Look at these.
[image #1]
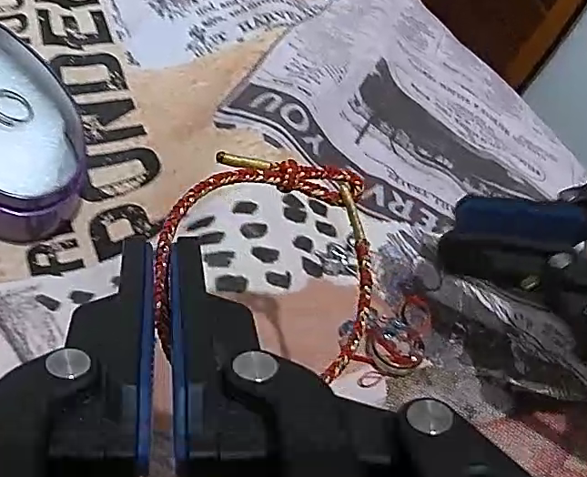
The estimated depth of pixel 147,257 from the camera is 11 centimeters.
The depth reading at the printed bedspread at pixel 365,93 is 32 centimeters.
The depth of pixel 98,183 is 24 centimeters.
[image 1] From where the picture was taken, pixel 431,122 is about 36 centimeters away.
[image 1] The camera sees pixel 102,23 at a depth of 29 centimeters.
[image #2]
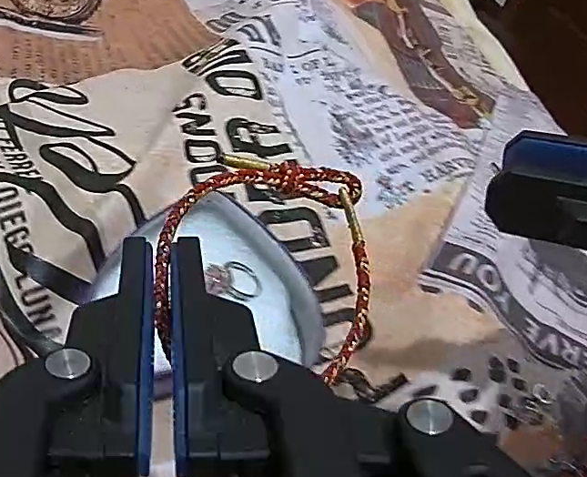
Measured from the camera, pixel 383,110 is 39 centimeters away.
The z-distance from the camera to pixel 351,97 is 40 centimeters.
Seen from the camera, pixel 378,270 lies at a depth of 30 centimeters.
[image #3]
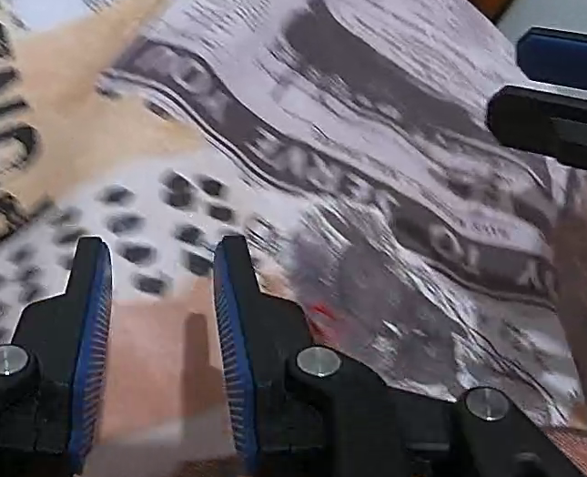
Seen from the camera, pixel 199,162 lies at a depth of 20 centimeters.
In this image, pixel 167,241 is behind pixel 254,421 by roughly 10 centimeters.
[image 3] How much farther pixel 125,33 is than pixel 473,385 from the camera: 5 centimeters.
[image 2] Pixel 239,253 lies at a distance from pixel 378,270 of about 9 centimeters.
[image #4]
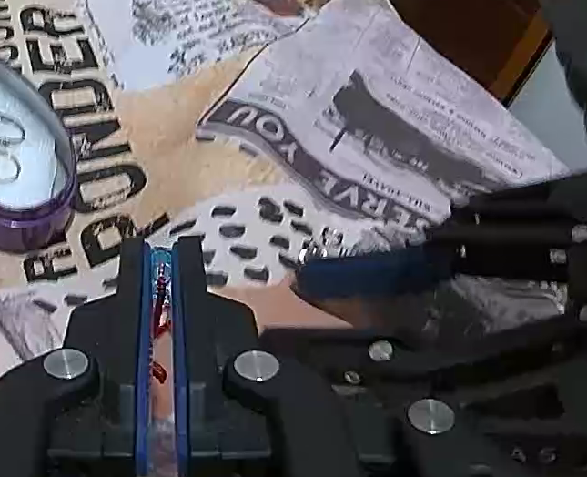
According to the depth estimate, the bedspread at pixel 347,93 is 36 centimeters from the camera.
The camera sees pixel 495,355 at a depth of 14 centimeters.
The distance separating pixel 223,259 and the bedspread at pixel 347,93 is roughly 18 centimeters.
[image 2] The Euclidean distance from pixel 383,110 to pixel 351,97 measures 3 centimeters.
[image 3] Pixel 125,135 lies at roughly 19 centimeters from the camera.
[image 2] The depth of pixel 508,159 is 16 centimeters.
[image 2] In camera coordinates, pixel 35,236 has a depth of 24 centimeters.
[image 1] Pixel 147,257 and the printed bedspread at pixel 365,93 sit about 24 centimeters from each other.
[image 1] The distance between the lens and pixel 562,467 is 18 centimeters.
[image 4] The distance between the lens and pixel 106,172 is 27 centimeters.
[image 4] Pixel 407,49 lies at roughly 45 centimeters from the camera.
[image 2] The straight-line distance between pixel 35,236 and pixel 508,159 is 20 centimeters.
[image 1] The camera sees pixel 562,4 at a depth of 116 centimeters.
